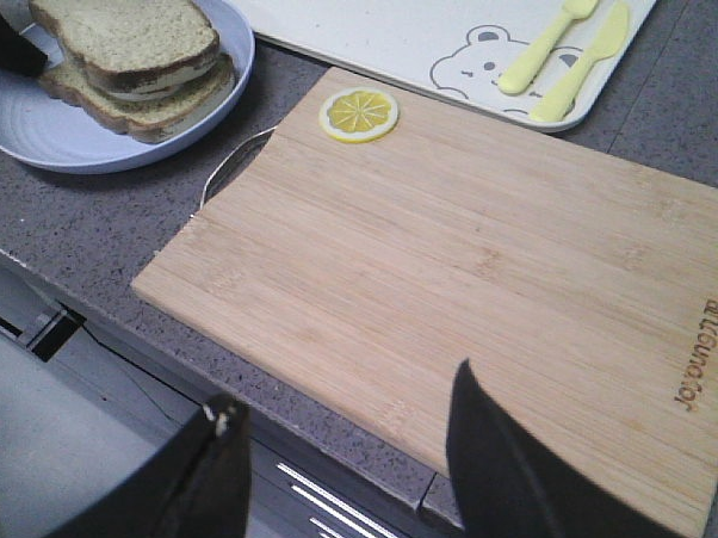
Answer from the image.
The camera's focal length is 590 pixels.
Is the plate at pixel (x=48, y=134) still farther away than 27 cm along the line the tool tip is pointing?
Yes.
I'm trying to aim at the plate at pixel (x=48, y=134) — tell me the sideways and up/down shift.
Left by 23.3 cm; up by 0.8 cm.
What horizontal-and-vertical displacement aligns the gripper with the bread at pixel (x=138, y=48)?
Left by 14.7 cm; up by 7.3 cm.
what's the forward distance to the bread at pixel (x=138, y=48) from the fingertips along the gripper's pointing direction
36.1 cm.
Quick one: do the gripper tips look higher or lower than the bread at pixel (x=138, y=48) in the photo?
Lower.
